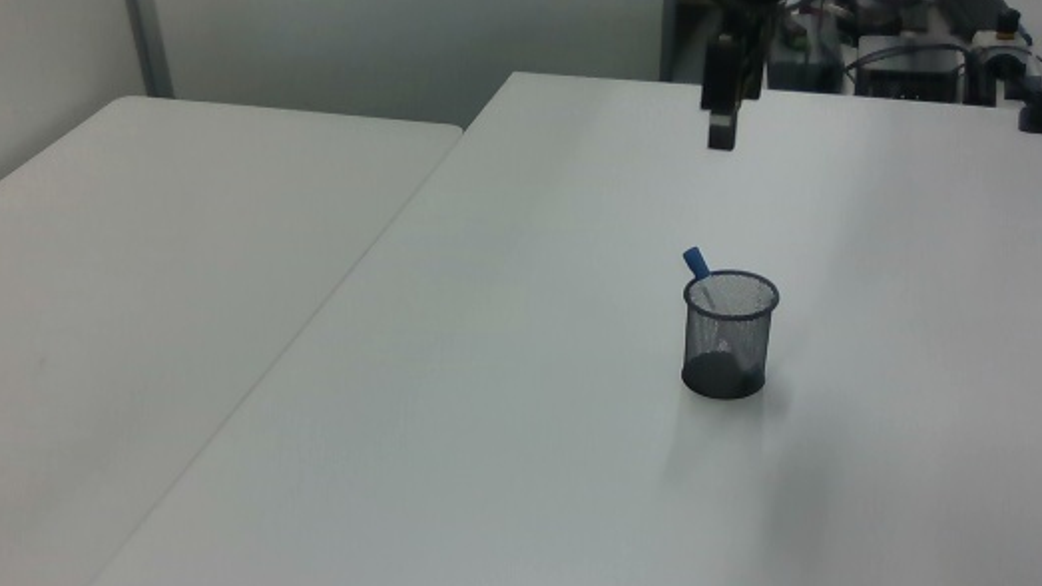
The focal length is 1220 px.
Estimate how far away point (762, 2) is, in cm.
92.7
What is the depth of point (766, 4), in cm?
92.9
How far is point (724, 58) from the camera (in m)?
0.928
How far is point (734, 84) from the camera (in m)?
0.937
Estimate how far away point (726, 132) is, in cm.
98.1
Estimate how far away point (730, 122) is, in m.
0.981
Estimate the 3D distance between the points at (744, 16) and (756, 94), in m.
0.132
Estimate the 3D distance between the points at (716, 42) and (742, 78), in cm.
4.8
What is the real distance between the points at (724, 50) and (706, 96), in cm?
3.9
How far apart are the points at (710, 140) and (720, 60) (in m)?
0.078
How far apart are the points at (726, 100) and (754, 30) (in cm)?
6.5
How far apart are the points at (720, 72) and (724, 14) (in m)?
0.047
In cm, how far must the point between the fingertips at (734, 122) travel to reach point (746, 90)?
4.5
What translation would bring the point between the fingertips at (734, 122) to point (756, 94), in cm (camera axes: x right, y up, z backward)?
2.5, 3.0, -2.3
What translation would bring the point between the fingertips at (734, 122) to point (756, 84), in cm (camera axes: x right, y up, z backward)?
2.3, 3.7, -1.8
